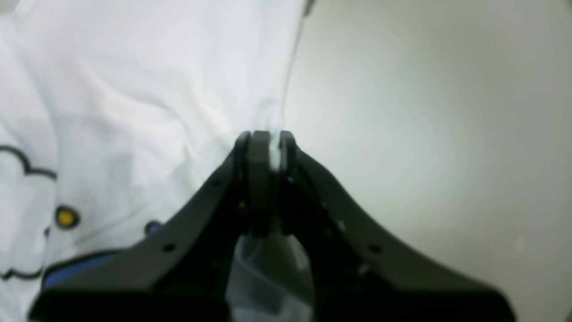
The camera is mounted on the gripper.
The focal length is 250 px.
Relative to the camera, the bare table located at [425, 134] sits at a depth of 11.9cm.
From the lens, the t-shirt located at [156, 90] is about 12.0cm away.
In this image, the depth of pixel [199, 78] is roughly 12.1cm.
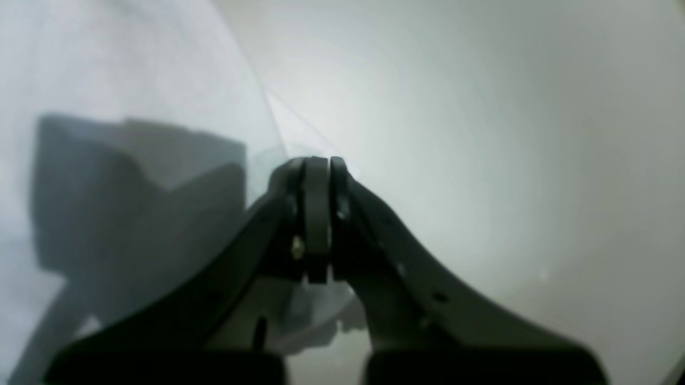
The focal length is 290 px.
Relative to the camera, pixel [588, 88] sits at a depth of 15.4cm.
From the lens, pixel [330, 27] is about 11.2cm away.
In this image, the depth of pixel [679, 296] is roughly 20.8cm.
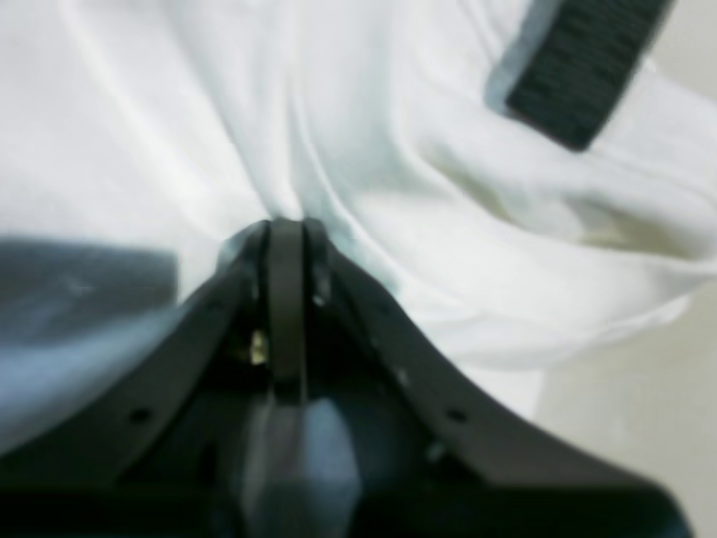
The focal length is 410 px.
Relative to the camera, pixel [405, 427] sits at a depth of 6.2cm.
From the lens, pixel [137, 397] is about 5.7cm away.
In this image, the depth of pixel [171, 382] is roughly 6.1cm.
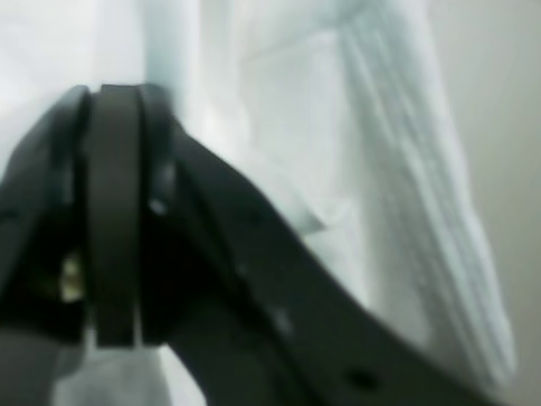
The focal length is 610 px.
Relative to the camera, pixel [11, 255] sits at a depth of 7.5cm.
From the lens, pixel [113, 251] is about 9.6cm away.
In this image, the depth of pixel [183, 180] is roughly 9.5cm.
